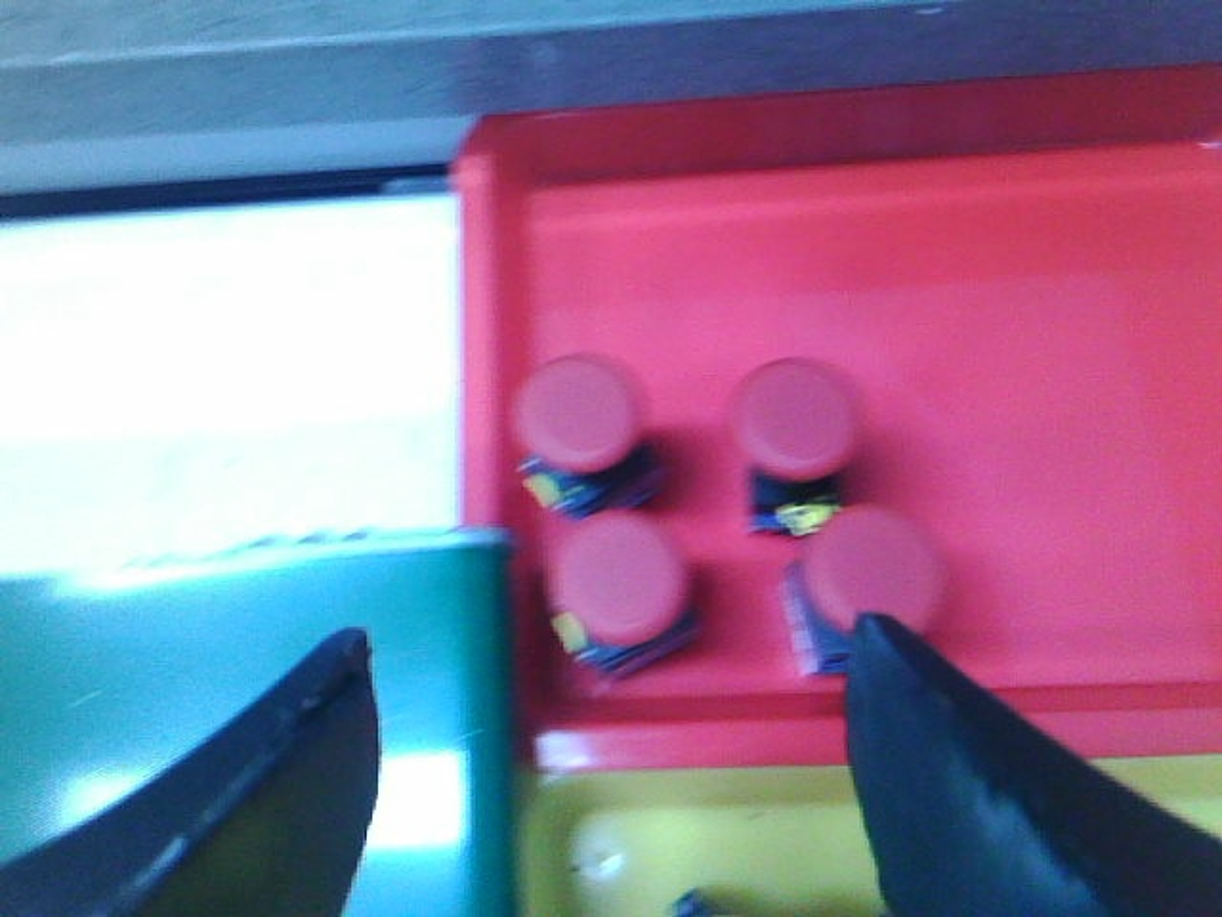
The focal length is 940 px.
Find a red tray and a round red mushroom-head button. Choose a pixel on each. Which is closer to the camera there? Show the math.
Red tray: pixel (999, 249), depth ≈ 37.4 cm
Round red mushroom-head button: pixel (617, 568), depth ≈ 25.8 cm
Compare the depths: 25.8 < 37.4
Closer: round red mushroom-head button
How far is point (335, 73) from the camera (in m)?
0.324
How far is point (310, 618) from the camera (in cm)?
26.5
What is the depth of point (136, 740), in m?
0.256
